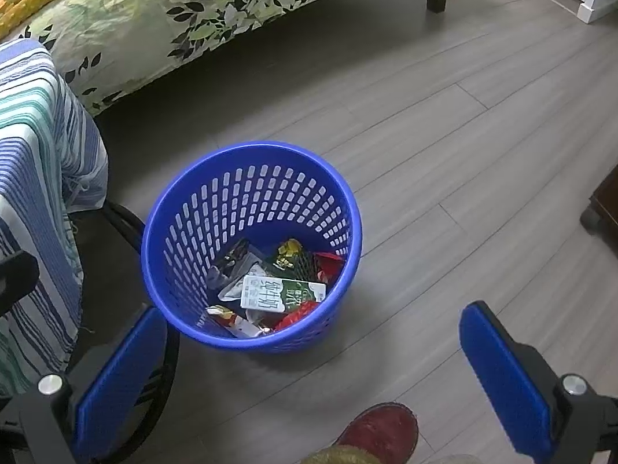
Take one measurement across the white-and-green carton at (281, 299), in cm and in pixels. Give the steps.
Actual span: about 5.1 cm
Opposite edges: (280, 313), (284, 278)
Span in pixels = sqrt((284 - 280)^2 + (313 - 278)^2) = 35 px
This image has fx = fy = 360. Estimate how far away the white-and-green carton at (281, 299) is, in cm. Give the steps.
Distance = focal length * actual span / span in pixels = 360 * 5.1 / 35 = 52.5 cm
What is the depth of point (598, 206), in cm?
53.9
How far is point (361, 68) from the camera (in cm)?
88.0
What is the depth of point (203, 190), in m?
0.468
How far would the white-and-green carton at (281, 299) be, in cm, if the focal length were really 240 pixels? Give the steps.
Distance = focal length * actual span / span in pixels = 240 * 5.1 / 35 = 35.0 cm
